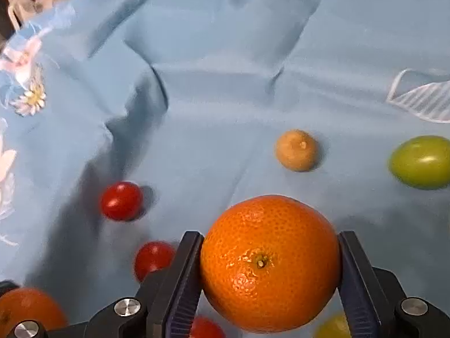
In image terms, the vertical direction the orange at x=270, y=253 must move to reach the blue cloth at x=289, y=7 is up.
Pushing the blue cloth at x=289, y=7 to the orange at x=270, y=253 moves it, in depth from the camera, closer
